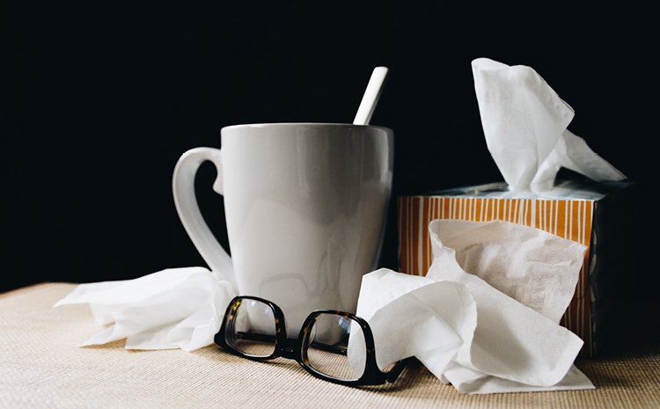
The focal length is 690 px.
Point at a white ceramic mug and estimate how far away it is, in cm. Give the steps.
Pixel: (294, 211)
Opposite edges: (178, 209), (385, 211)
Size in the image = √((385 - 178)² + (211 - 209)²) = 207 px
Real size ≈ 12.3 cm
Distance from the camera = focal length × real size / size in the image = 690 × 12.3 / 207 = 41.0 cm
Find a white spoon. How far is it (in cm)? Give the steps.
Pixel: (370, 96)
Opposite edges: (359, 124), (383, 67)
Size in the image = √((383 - 359)² + (124 - 67)²) = 62 px
Real size ≈ 4.0 cm
Distance from the camera = focal length × real size / size in the image = 690 × 4.0 / 62 = 44.5 cm
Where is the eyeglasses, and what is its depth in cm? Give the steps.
Pixel: (313, 344)
Opposite edges: (223, 321), (403, 367)
Size in the image = √((403 - 223)² + (367 - 321)²) = 186 px
Real size ≈ 10.7 cm
Distance from the camera = focal length × real size / size in the image = 690 × 10.7 / 186 = 39.7 cm
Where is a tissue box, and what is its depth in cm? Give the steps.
Pixel: (551, 215)
Opposite edges: (398, 200), (632, 259)
Size in the image = √((632 - 398)² + (259 - 200)²) = 241 px
Real size ≈ 14.1 cm
Distance from the camera = focal length × real size / size in the image = 690 × 14.1 / 241 = 40.4 cm
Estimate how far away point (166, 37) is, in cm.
58.5
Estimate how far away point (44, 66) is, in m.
0.597
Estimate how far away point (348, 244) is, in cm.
41.2
